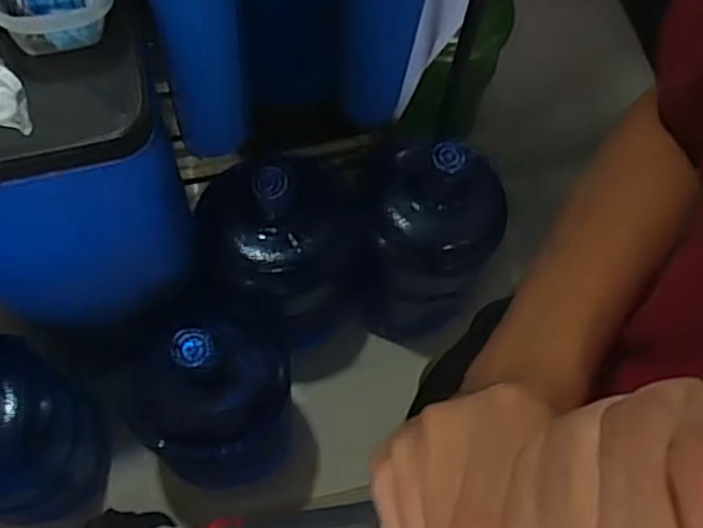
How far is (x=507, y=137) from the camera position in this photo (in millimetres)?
1577

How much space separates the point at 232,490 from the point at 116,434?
23.7cm

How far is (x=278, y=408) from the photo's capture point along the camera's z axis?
42.12 inches

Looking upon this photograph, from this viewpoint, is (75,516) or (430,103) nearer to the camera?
(75,516)

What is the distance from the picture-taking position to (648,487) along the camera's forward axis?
15.3cm

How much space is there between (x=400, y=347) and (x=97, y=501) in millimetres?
669

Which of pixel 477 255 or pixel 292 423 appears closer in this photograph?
pixel 477 255

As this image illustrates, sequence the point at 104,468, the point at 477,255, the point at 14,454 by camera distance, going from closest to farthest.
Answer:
1. the point at 14,454
2. the point at 477,255
3. the point at 104,468

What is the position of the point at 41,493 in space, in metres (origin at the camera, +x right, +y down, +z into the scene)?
(-0.488, 0.362, 1.098)

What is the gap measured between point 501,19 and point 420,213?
0.439 m

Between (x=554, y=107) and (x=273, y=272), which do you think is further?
(x=554, y=107)

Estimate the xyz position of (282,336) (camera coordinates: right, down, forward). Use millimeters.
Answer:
(-122, 128, 1261)

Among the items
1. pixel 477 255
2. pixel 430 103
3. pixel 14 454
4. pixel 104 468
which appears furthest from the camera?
pixel 430 103

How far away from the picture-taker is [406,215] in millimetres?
1177

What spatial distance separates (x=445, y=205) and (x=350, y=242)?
0.532 ft

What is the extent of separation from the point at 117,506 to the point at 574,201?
1150mm

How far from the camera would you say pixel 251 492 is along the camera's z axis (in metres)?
1.327

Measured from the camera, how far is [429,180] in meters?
1.174

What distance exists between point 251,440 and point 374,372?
0.491m

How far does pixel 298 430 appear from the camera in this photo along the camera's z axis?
4.467 ft

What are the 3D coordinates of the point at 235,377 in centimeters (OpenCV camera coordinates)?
(-17.4, 16.9, 106.3)

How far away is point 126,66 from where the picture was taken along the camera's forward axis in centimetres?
74.0

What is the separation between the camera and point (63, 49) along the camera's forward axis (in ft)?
2.396
